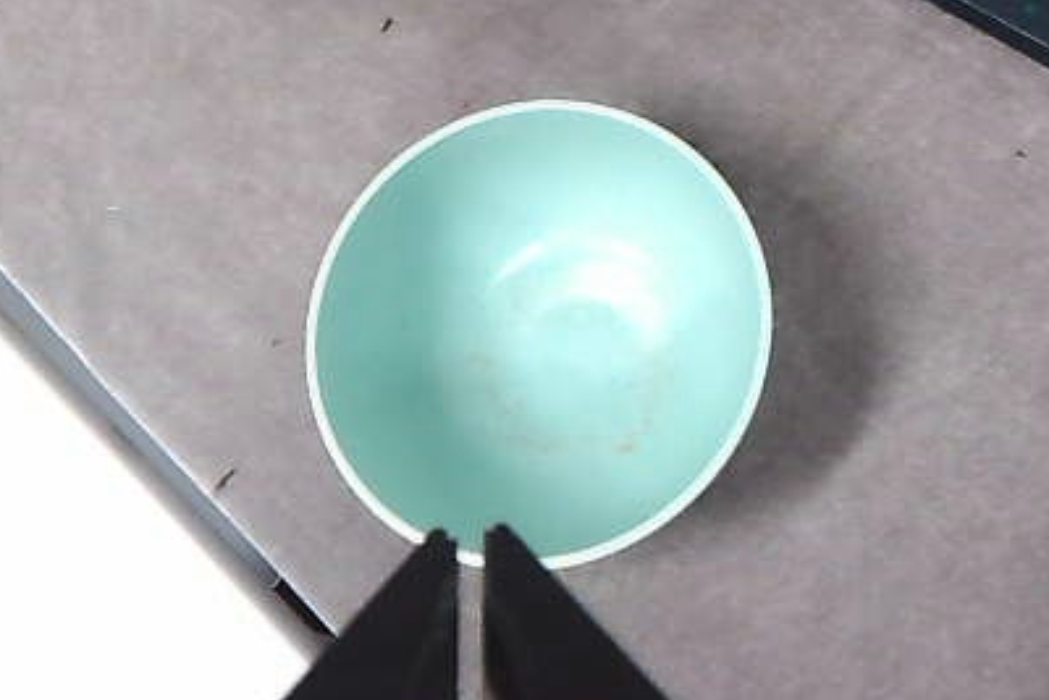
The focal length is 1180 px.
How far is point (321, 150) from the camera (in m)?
0.393
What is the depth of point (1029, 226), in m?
0.315
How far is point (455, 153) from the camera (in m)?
0.323
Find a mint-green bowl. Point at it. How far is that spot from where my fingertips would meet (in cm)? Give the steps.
Where the fingertips would meet: pixel (473, 568), depth: about 12.3 cm
Mint-green bowl: pixel (538, 302), depth: about 35.2 cm
Ahead = object depth - fingertip depth = 35.2 - 12.3 = 22.9 cm
Right of the fingertips: about 2.1 cm
Down from the fingertips: about -2.4 cm
Straight-line distance = sqrt(ahead^2 + right^2 + down^2) = sqrt(22.9^2 + 2.1^2 + (-2.4)^2) = 23.1 cm
